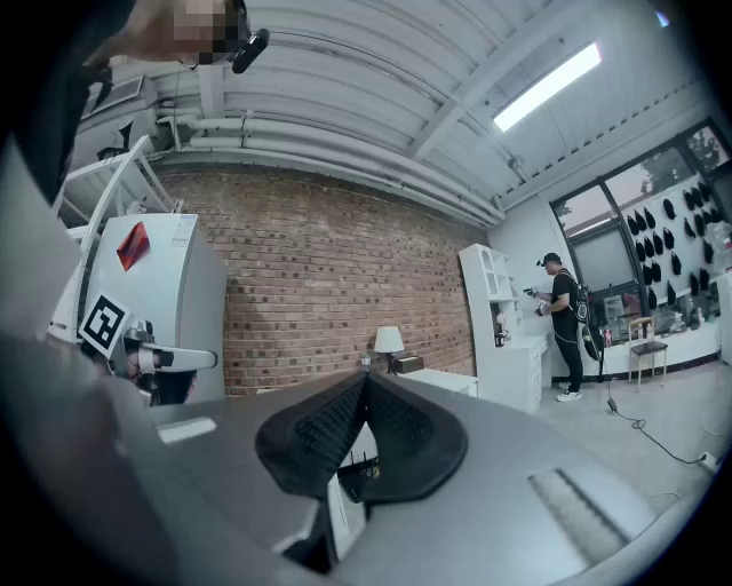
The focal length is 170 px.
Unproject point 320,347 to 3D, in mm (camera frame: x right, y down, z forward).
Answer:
(-344, 417, 1139)

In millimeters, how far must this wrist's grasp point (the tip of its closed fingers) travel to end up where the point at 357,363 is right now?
1227

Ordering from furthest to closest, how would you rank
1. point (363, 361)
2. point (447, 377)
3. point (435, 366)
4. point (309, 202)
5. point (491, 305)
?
point (491, 305), point (435, 366), point (309, 202), point (363, 361), point (447, 377)

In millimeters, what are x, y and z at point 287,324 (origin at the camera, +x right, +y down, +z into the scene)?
(-555, 250, 1082)

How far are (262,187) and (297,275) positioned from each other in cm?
86.4

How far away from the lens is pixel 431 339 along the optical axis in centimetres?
156.9

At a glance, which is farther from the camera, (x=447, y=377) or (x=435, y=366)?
(x=435, y=366)

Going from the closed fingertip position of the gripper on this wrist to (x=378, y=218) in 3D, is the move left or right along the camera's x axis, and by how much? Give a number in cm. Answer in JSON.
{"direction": "right", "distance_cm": 8.2}

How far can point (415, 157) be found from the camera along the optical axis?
1512mm

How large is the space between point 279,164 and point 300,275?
3.672 feet

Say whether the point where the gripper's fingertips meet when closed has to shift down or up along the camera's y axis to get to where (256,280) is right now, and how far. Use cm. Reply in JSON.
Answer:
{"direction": "up", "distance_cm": 9.6}

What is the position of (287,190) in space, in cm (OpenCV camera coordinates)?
(-71.8, -84.0, 130.6)

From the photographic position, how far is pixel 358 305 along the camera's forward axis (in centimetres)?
133.7

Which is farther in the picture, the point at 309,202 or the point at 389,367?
the point at 309,202

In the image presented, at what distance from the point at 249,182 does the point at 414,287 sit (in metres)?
1.771

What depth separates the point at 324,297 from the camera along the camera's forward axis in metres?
1.236

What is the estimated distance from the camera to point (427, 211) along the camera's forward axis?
2.037m

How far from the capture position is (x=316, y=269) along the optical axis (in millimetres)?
1261

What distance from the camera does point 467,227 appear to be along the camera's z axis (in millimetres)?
2404

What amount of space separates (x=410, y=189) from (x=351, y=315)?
1490 millimetres

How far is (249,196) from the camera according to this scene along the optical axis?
1.149 meters

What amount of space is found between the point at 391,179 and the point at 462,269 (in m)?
1.376

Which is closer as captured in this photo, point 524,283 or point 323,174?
point 323,174

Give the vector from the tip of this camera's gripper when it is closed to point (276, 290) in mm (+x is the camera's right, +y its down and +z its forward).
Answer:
(-640, -33, 996)

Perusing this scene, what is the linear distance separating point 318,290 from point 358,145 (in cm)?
123.2

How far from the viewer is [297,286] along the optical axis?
1.173 meters

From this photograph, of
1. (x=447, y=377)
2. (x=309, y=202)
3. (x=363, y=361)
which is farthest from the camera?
(x=309, y=202)
